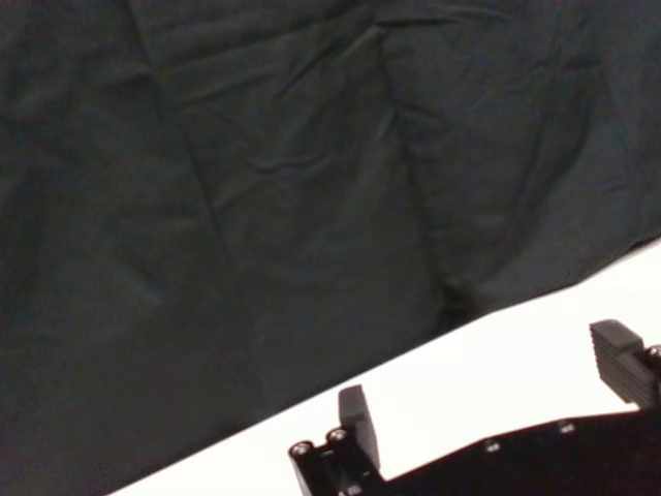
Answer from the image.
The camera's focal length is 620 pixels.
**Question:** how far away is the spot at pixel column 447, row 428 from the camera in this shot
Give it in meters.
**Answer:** 0.392 meters.

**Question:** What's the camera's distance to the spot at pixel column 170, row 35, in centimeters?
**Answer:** Roughly 38.9 centimeters.

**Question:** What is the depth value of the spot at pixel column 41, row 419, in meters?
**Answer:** Maybe 0.407 meters.

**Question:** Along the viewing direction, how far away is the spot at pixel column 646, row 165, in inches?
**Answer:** I'd say 21.3 inches.

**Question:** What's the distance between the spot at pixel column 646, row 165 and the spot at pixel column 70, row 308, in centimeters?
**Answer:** About 47.3 centimeters apart.

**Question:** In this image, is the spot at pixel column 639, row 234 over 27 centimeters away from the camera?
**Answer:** Yes.

